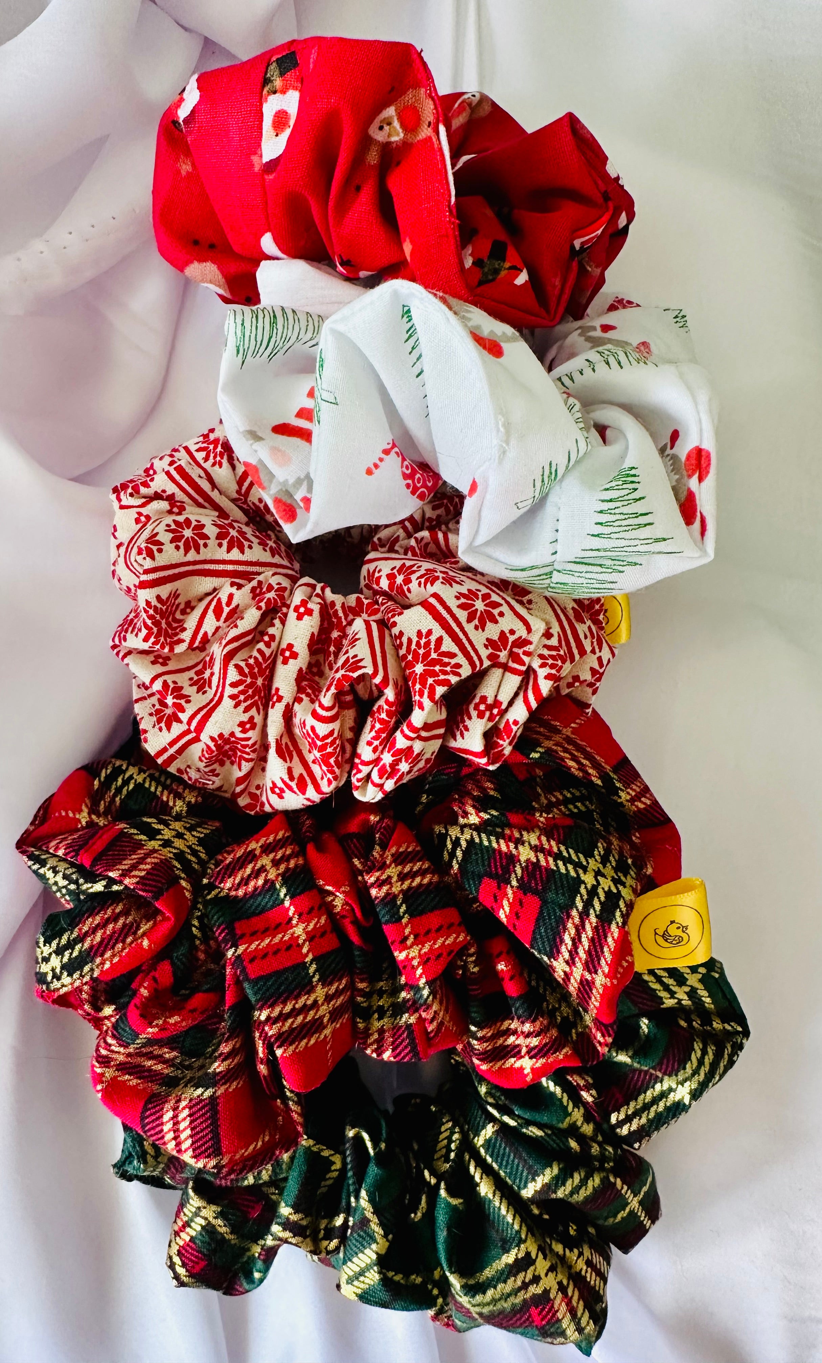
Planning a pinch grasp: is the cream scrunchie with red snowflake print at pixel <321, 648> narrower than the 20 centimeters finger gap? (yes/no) yes
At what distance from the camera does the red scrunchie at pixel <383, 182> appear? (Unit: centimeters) roughly 22.3 centimeters
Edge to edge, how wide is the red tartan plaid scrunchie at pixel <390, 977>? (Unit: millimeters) roughly 155 millimeters
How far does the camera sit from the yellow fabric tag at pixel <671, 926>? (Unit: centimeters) roughly 24.1 centimeters
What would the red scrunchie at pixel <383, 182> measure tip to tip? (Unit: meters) roughly 0.096 meters
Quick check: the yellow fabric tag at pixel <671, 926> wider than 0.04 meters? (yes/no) no
